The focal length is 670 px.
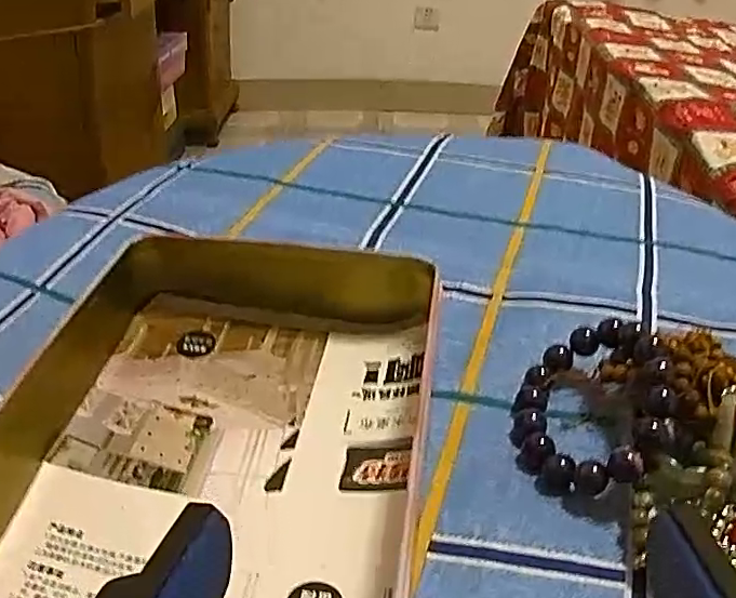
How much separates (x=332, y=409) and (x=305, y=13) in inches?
83.48

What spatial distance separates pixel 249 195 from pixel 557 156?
8.98 inches

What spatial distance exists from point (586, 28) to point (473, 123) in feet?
3.944

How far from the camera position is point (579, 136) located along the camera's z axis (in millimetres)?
1030

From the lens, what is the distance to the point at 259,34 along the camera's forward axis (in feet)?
7.102

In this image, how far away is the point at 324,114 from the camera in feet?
7.406

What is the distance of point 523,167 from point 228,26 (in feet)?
6.198

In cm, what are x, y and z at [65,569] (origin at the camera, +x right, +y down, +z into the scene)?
(-10.9, 9.2, 20.4)

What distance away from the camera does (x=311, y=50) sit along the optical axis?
7.232 feet

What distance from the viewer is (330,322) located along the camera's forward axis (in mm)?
320

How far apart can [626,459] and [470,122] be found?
84.12 inches

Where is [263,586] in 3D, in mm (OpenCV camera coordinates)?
(-36, 94, 205)

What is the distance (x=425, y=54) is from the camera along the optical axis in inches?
86.71

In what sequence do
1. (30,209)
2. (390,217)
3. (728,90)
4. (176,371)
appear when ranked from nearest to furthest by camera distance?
(176,371) < (390,217) < (728,90) < (30,209)

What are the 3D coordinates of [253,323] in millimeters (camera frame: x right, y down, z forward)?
(-55, 12, 319)

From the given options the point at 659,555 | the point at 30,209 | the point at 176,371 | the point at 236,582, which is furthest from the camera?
the point at 30,209

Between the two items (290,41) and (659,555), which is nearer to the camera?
(659,555)

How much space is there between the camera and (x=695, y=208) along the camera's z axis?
1.372 feet

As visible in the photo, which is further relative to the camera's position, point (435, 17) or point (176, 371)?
point (435, 17)

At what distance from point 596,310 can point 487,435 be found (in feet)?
0.342

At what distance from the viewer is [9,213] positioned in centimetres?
107.4

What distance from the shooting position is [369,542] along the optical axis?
22.0 centimetres

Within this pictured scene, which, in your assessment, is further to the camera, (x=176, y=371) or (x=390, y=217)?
(x=390, y=217)
